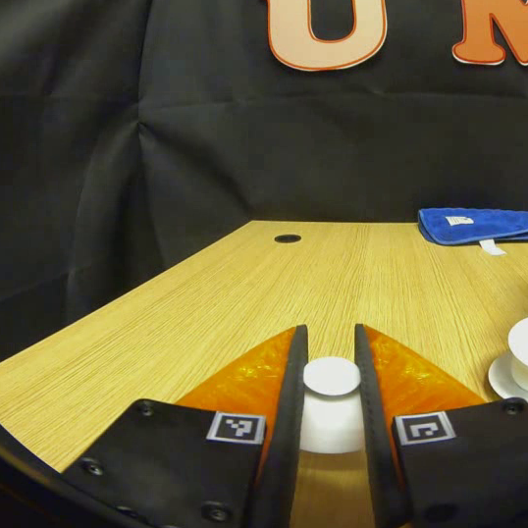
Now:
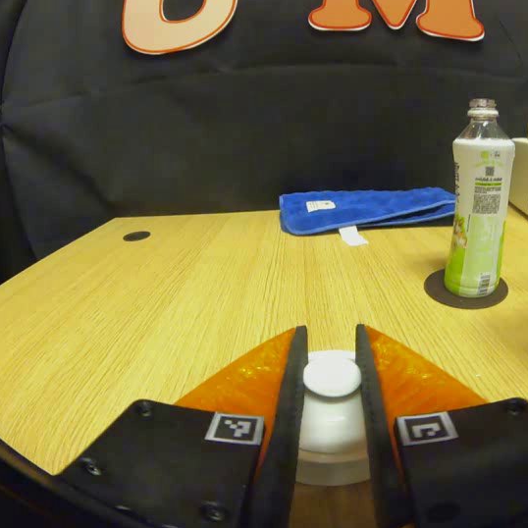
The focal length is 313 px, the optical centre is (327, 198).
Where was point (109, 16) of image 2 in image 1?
[250, 27]
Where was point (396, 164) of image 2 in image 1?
[523, 187]
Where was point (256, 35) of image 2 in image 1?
[403, 62]
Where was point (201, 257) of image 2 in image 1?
[362, 261]
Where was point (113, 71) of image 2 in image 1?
[260, 81]
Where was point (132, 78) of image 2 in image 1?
[283, 90]
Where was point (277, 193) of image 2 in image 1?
[415, 207]
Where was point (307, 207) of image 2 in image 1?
[448, 221]
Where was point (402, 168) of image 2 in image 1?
[527, 190]
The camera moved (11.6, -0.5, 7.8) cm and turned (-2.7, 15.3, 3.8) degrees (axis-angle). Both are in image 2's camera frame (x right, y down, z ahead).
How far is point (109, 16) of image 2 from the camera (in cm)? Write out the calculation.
Same point in image 1: (250, 27)
Lens distortion: too large to triangulate
Depth ≈ 44.7 cm
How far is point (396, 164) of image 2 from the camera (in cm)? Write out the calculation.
Same point in image 1: (523, 187)
Lens distortion: too large to triangulate
Depth ≈ 59.9 cm
